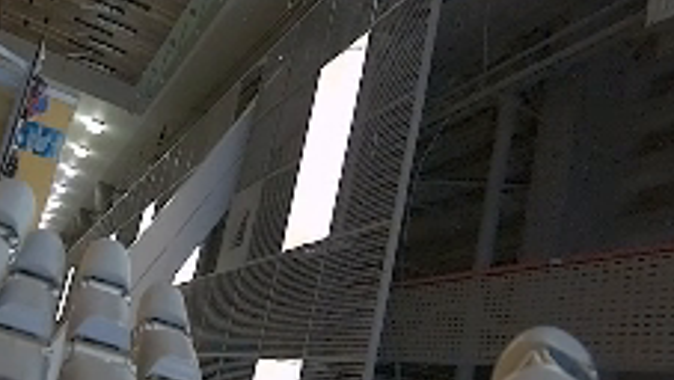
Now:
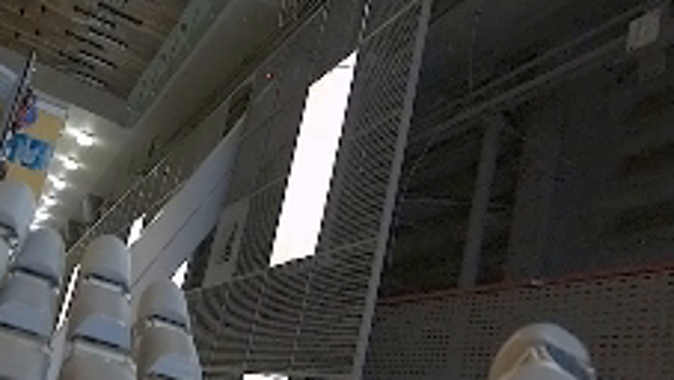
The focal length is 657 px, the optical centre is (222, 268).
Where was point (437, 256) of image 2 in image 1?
[452, 239]
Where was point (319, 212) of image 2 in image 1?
[330, 199]
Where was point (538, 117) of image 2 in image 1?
[555, 95]
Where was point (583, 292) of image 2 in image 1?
[601, 272]
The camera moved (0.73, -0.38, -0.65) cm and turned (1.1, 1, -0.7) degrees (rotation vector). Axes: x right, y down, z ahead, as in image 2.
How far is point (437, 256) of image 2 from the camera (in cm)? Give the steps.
Same point in image 1: (452, 239)
Lens distortion: small
Corrected for the turn = (452, 239) rotated by (-1.1, -1, 0.7) degrees = (439, 254)
Shift in x = 439 - 437 = 2 px, too small to triangulate
Estimated depth ≈ 363.6 cm
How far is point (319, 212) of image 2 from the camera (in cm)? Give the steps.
Same point in image 1: (330, 199)
Lens distortion: small
Corrected for the turn = (330, 199) rotated by (-1.1, -1, 0.7) degrees = (319, 213)
Shift in y = 213 - 212 = 1 px, too small to triangulate
Estimated depth ≈ 346.9 cm
